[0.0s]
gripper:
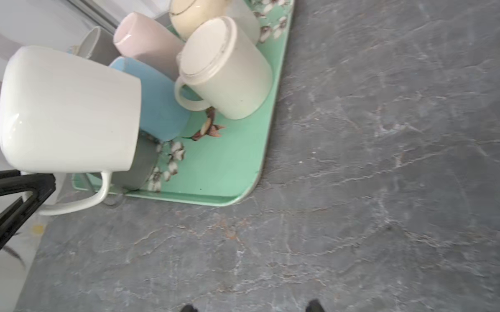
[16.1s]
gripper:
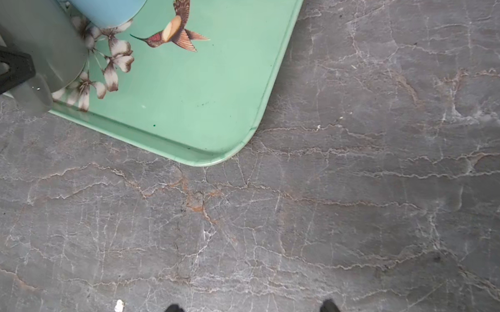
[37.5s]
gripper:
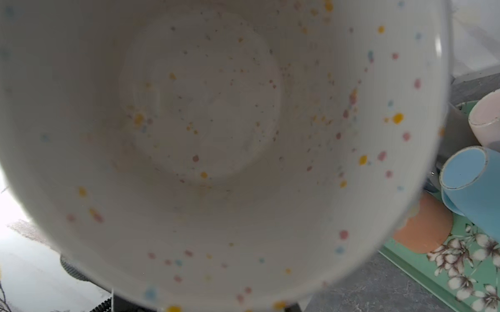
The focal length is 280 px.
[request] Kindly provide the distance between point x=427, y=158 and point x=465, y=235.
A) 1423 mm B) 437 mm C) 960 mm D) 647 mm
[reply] B) 437 mm
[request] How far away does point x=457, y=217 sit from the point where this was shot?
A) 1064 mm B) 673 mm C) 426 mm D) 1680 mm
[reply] C) 426 mm
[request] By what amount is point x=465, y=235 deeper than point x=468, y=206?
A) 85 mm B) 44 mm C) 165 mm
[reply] A) 85 mm
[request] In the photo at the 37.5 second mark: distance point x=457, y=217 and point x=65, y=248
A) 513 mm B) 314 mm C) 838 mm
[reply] A) 513 mm
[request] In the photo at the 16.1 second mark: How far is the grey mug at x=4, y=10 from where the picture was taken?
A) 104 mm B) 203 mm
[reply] B) 203 mm
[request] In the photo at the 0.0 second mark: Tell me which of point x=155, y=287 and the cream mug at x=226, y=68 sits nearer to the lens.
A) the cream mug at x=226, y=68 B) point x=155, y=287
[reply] A) the cream mug at x=226, y=68
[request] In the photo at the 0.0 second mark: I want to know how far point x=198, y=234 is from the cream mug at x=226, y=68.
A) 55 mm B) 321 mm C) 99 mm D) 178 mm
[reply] D) 178 mm
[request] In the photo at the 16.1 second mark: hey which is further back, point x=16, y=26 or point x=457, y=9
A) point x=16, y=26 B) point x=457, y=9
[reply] A) point x=16, y=26
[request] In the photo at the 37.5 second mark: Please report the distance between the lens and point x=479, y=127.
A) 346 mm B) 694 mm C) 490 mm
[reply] A) 346 mm
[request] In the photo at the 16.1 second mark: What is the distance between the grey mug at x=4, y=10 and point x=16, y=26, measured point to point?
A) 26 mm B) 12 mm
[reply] B) 12 mm
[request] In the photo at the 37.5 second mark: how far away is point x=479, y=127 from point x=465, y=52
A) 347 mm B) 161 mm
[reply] A) 347 mm
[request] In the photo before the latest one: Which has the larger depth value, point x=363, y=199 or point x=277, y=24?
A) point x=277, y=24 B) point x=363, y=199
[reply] A) point x=277, y=24
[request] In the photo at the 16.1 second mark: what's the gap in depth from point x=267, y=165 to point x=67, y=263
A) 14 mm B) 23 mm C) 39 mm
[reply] C) 39 mm
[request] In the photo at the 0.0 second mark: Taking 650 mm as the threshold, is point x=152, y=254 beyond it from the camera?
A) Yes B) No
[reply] B) No
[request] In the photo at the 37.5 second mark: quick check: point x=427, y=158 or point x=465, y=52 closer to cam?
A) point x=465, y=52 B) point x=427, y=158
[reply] B) point x=427, y=158
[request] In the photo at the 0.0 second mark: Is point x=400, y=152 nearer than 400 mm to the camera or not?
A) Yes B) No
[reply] A) Yes
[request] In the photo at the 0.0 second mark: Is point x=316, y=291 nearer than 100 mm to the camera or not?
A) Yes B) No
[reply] B) No
